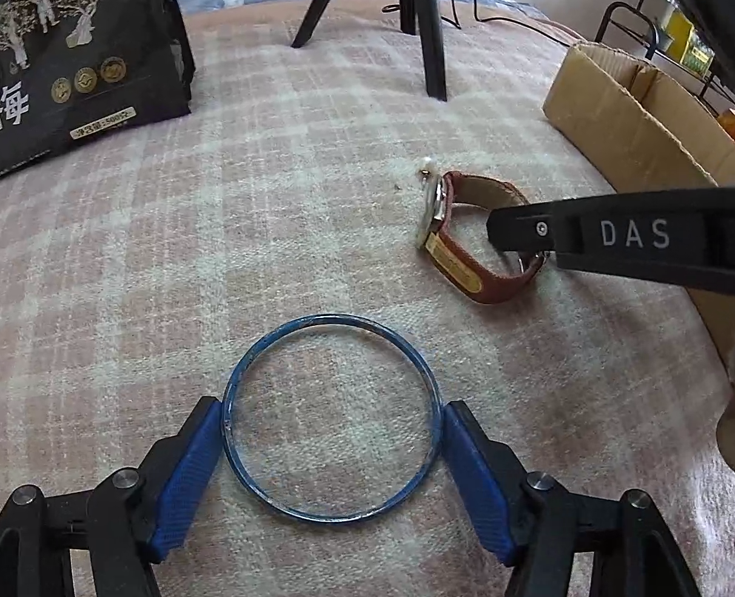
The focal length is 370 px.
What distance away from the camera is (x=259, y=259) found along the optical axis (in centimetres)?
14.4

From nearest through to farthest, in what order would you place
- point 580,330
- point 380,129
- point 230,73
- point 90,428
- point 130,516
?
point 130,516
point 90,428
point 580,330
point 380,129
point 230,73

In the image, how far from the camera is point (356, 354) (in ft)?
0.42

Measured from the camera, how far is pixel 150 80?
0.17 metres

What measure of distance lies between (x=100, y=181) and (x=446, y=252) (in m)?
0.18

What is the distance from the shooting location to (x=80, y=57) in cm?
13.3

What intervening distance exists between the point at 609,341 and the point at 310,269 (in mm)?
134

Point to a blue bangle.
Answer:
(330, 418)

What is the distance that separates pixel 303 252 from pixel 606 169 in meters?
0.20

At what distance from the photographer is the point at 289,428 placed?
0.11 metres

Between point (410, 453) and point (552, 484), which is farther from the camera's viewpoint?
point (410, 453)

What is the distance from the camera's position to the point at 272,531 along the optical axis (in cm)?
9.6

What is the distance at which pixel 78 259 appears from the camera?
0.14 metres

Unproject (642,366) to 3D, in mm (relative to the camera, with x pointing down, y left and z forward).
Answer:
(30, -129, 137)

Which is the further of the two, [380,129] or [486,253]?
[380,129]

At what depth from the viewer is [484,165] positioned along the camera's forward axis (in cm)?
18.8

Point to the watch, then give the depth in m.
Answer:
[467, 235], 0.161 m

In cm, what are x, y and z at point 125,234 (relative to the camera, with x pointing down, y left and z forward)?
(-3.0, 11.0, 14.4)

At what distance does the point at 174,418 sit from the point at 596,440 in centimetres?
15.7
